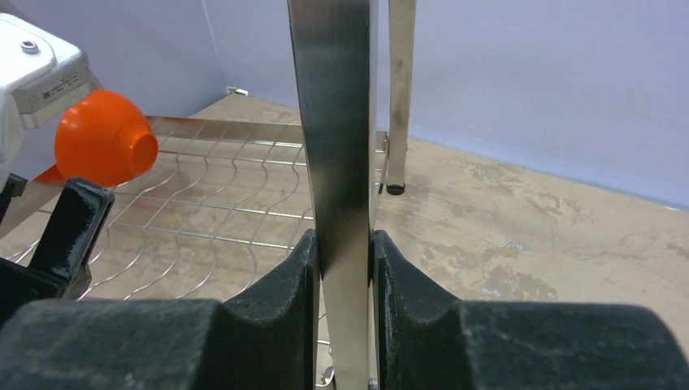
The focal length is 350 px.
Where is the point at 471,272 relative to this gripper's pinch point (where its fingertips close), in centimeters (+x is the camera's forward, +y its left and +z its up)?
(19.4, -11.9, -5.5)

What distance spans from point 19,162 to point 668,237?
788mm

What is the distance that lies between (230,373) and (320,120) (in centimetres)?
6.5

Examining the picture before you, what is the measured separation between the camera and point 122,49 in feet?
1.769

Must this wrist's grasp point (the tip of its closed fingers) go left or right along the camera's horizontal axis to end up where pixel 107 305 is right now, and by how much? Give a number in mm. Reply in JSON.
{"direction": "left", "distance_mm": 22}

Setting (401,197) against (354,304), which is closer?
(354,304)

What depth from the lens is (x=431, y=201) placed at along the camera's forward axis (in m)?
0.424

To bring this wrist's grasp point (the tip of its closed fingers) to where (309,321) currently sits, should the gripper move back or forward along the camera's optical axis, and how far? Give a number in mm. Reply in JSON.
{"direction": "back", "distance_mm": 52}

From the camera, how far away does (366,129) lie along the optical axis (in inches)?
3.65

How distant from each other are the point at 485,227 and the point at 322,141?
33.3cm

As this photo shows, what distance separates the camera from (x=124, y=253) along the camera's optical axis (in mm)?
386

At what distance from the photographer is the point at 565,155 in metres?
0.456

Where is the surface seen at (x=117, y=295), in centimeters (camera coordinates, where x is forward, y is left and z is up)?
(34.4, 23.1, -9.3)

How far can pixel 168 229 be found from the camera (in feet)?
1.344

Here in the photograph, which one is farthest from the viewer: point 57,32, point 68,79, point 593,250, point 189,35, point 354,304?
point 189,35

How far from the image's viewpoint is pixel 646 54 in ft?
1.179

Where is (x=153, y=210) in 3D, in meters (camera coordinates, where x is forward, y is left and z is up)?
(0.436, 0.247, -0.012)

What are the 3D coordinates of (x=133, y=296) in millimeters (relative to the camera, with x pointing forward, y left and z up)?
(342, 213, -94)

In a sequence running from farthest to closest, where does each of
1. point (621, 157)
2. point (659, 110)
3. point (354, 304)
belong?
point (621, 157) > point (659, 110) > point (354, 304)

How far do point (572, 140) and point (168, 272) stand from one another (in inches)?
19.63

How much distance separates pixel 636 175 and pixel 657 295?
0.176 m

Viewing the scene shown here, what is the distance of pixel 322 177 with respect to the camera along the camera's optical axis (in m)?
0.103

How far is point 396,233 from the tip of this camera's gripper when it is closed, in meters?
0.244

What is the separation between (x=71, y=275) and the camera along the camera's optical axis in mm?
180

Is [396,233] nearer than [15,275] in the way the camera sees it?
No

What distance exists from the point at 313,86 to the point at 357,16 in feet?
0.063

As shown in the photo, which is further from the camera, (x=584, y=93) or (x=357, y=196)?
(x=584, y=93)
